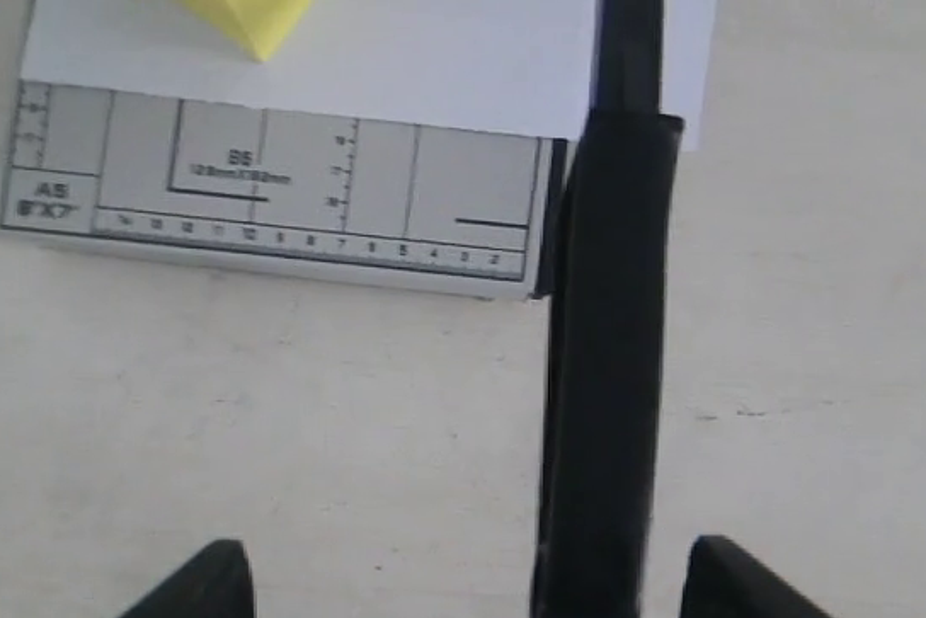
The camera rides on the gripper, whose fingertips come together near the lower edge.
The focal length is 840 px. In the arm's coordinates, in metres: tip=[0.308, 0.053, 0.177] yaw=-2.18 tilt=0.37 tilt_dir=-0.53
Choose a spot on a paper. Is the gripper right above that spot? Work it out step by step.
Paper: pixel (257, 24)
Spot straight below the gripper: (476, 468)
Gap right in the picture ≈ -0.070 m
Gap up in the picture ≈ 0.138 m
Picture right, in the arm's axes = (cos(yaw), sin(yaw)) = (cos(-2.18), sin(-2.18)) = (-0.572, -0.820)
Picture up, in the arm's axes = (-sin(yaw), cos(yaw)) = (0.820, -0.572)
Move = gap right · picture right + gap up · picture up = -0.070 · (-0.572, -0.820) + 0.138 · (0.820, -0.572) = (0.153, -0.022) m
Goal = tip + move = (0.308, 0.053) + (0.153, -0.022) = (0.461, 0.031) m
Length of the move = √(0.153² + (-0.022)²) = 0.155 m
Lined up (within 0.02 m)? 0.155 ≥ 0.02, so no
